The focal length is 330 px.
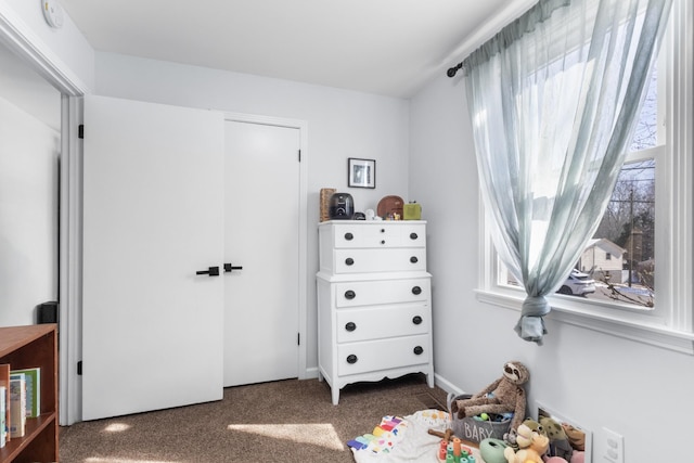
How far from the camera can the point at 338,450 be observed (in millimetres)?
1782

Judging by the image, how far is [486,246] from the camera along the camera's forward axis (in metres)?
2.16

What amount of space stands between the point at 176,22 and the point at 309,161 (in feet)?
4.11

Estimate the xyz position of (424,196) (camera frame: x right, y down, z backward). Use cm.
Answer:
(66, -29, -279)

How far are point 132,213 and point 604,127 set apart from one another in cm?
261

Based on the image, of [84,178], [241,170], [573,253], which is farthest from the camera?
[241,170]

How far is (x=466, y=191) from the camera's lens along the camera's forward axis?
2.30 meters

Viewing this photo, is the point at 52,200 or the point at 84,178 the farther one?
the point at 52,200

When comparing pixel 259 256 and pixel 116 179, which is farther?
pixel 259 256

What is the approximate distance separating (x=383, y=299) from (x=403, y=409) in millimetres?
729

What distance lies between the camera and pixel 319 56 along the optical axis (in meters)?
2.37

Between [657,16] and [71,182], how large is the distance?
3063 mm

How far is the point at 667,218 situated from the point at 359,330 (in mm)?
1754

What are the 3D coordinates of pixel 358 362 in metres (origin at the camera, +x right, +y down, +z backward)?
(0.08, 0.94, -2.35)

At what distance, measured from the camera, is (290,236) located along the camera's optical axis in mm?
2719

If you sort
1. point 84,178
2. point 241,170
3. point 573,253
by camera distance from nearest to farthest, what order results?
point 573,253, point 84,178, point 241,170

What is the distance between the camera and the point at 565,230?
4.91 ft

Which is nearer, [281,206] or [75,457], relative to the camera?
[75,457]

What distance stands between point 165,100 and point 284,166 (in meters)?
0.98

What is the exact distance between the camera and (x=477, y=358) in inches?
86.3

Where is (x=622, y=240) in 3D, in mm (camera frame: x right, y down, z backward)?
(1208, 38, -1443)

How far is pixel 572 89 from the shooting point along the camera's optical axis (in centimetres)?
150

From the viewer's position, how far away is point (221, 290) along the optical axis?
93.3 inches
